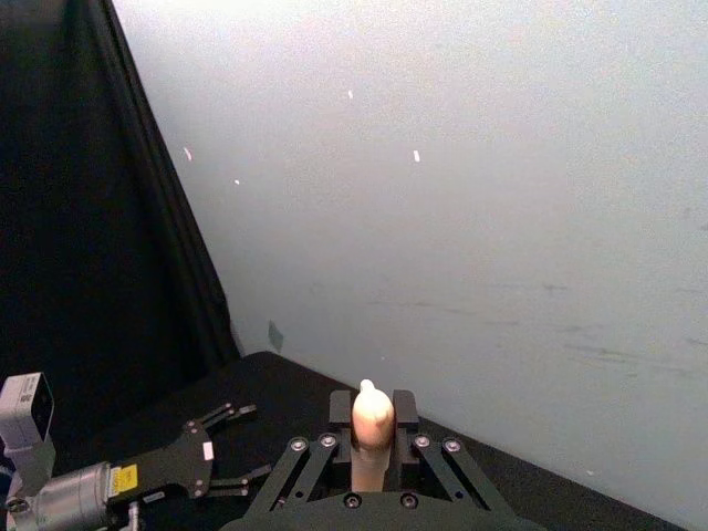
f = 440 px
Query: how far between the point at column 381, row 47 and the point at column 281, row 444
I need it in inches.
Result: ~21.3 in
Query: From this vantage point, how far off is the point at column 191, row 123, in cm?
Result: 83.3 cm from the camera.
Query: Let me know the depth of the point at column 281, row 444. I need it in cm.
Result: Estimated at 63.8 cm.
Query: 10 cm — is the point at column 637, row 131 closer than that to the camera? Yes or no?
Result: no
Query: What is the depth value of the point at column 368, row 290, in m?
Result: 0.611 m, roughly.
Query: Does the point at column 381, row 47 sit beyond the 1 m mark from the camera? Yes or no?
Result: no
